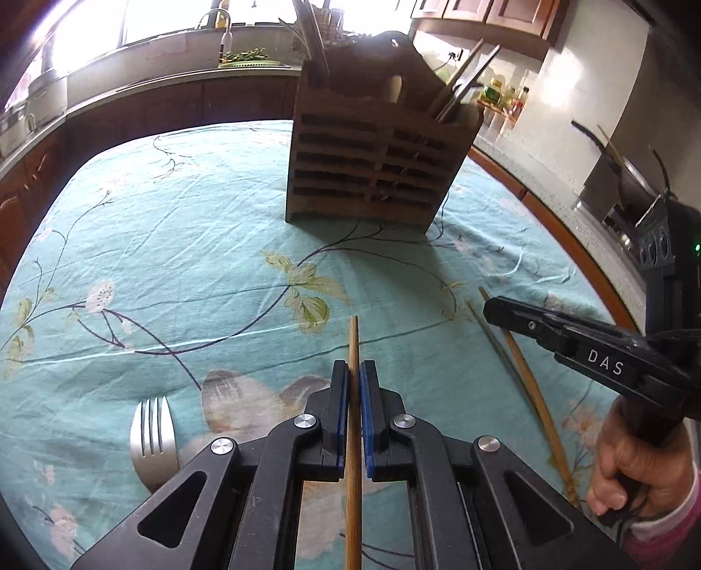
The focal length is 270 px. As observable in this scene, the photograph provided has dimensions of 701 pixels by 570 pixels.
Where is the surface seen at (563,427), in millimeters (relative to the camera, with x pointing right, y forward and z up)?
(190, 171, -115)

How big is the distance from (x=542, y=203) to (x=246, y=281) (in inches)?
23.63

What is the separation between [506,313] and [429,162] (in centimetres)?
14.3

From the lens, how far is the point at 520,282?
0.901ft

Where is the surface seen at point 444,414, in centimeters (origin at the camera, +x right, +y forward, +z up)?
(6.1, 16.1, -7.5)

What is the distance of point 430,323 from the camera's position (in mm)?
206

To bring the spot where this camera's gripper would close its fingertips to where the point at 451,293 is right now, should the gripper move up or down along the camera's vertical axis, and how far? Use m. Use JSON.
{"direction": "up", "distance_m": 0.039}

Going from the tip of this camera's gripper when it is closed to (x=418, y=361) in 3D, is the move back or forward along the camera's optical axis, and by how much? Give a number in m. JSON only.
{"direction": "forward", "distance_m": 0.052}

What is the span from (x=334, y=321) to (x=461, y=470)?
13.4cm

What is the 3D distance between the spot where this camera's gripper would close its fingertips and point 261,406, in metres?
0.057

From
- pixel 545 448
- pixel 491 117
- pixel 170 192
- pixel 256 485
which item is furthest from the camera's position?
pixel 491 117

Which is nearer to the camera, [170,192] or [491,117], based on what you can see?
[170,192]

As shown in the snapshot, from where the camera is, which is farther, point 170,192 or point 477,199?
point 477,199

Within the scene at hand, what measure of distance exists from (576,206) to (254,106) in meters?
1.216

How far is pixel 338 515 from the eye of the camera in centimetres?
11.2

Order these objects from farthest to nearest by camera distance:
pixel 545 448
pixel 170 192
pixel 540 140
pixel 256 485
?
pixel 540 140 → pixel 170 192 → pixel 545 448 → pixel 256 485

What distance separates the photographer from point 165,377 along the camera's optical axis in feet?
0.438

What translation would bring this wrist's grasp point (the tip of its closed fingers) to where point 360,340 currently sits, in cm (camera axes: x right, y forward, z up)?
(0.7, 5.2, 0.7)

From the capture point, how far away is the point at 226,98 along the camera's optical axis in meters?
0.826

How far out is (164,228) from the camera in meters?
0.201

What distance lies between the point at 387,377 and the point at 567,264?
0.398 metres

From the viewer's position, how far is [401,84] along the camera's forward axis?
0.511ft

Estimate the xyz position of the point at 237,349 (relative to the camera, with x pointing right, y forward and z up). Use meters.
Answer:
(-0.069, 0.158, -0.031)

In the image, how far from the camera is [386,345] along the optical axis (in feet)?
0.607

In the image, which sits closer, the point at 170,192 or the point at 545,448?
the point at 545,448

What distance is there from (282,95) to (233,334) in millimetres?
1199

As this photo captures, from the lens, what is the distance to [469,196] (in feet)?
1.255
